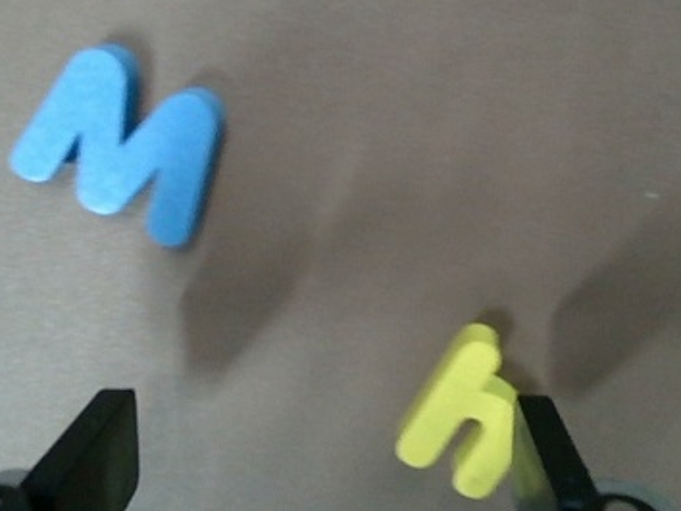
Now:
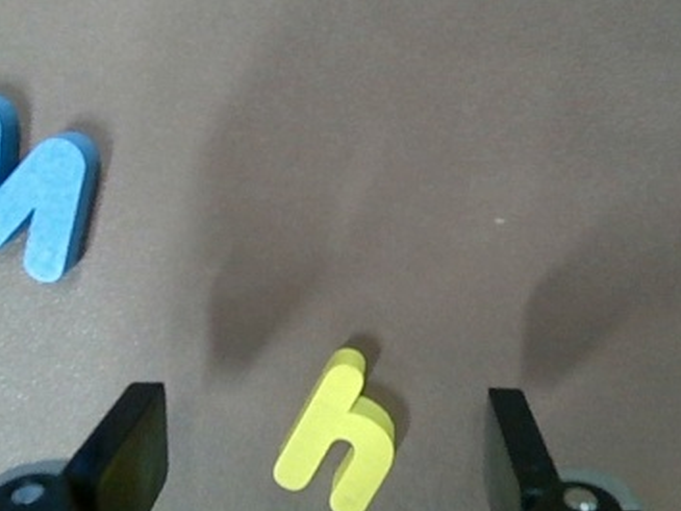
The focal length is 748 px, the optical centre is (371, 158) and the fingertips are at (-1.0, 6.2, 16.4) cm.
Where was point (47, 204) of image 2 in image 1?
[171, 163]
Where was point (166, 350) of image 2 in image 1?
[289, 318]
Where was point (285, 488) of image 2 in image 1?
[410, 465]
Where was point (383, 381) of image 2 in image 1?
[517, 359]
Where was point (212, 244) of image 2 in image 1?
[338, 210]
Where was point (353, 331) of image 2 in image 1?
[483, 305]
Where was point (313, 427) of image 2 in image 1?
[441, 404]
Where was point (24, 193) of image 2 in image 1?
[147, 151]
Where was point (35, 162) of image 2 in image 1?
[160, 118]
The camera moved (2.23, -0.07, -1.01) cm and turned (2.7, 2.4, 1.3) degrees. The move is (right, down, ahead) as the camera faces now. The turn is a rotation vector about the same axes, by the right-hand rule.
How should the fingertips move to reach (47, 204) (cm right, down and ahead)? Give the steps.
Same point in image 1: (171, 163)
Lens distortion: small
Without the rotation = (171, 163) rotated by (-2.7, -2.4, -1.3) degrees = (137, 204)
Disparity in x = 137 - 47 = 90 px
Pixels from centre = 137 - 371 = -234 px
Depth = (focal length * move right - pixels from centre * move ahead) / disparity = (748 * 2.23 - (-234) * (-1.01)) / 90 = (1668.04 - 236.34) / 90 = 1431.7 / 90 = 15.9 cm
Right of the camera = (x - centre x) * depth / focal length = (47 - 371) * 15.9 / 748 = -6.9 cm
Down from the camera = (y - centre y) * depth / focal length = (204 - 158) * 15.9 / 748 = 1.0 cm
From the fingertips = (right, down, depth) - fingertips = (-6.9, 1.0, 15.9) - (-1.0, 6.2, 16.4) = (-5.9, -5.2, -0.5) cm
Between the fingers? no
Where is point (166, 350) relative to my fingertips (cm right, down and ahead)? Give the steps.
Same point in image 1: (289, 318)
Lens distortion: small
Without the rotation = (289, 318) rotated by (-2.7, -2.4, -1.3) degrees = (260, 358)
Disparity in x = 260 - 166 = 94 px
Pixels from centre = 260 - 371 = -111 px
Depth = (focal length * move right - pixels from centre * move ahead) / disparity = (748 * 2.23 - (-111) * (-1.01)) / 94 = (1668.04 - 112.11) / 94 = 1555.93 / 94 = 16.6 cm
Right of the camera = (x - centre x) * depth / focal length = (166 - 371) * 16.6 / 748 = -4.5 cm
Down from the camera = (y - centre y) * depth / focal length = (350 - 158) * 16.6 / 748 = 4.3 cm
From the fingertips = (right, down, depth) - fingertips = (-4.5, 4.3, 16.6) - (-1.0, 6.2, 16.4) = (-3.5, -1.9, 0.2) cm
Between the fingers? no
